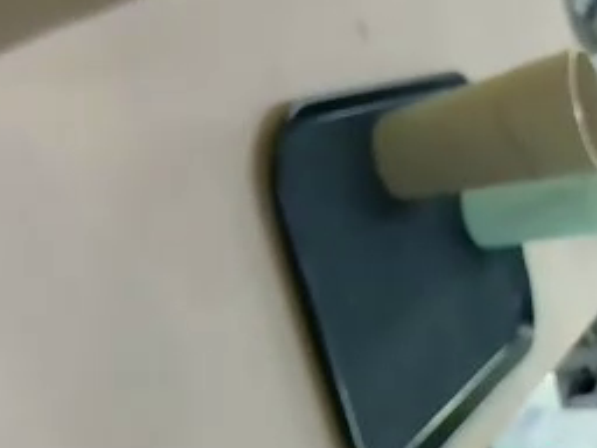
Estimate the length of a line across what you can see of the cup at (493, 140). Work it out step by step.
Physical span ≈ 6.9 cm
Opposite edges: (484, 81), (500, 182)
Span in pixels = √((500 - 484)² + (182 - 81)²) = 102 px
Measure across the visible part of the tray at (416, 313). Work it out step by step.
Physical span ≈ 25.9 cm
Opposite edges: (352, 93), (458, 424)
Span in pixels = √((458 - 352)² + (424 - 93)²) = 348 px
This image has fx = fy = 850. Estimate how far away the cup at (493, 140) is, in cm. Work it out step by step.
Distance = focal length · physical span / span in pixels = 850 · 6.9 / 102 = 57.5 cm
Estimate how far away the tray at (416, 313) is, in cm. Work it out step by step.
Distance = focal length · physical span / span in pixels = 850 · 25.9 / 348 = 63.3 cm
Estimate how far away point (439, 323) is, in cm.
65.7
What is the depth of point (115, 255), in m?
0.39
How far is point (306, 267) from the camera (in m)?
0.50
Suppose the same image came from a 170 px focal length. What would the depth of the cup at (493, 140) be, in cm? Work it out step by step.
Distance = focal length · physical span / span in pixels = 170 · 6.9 / 102 = 11.5 cm
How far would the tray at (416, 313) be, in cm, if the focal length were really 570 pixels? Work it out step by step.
Distance = focal length · physical span / span in pixels = 570 · 25.9 / 348 = 42.4 cm
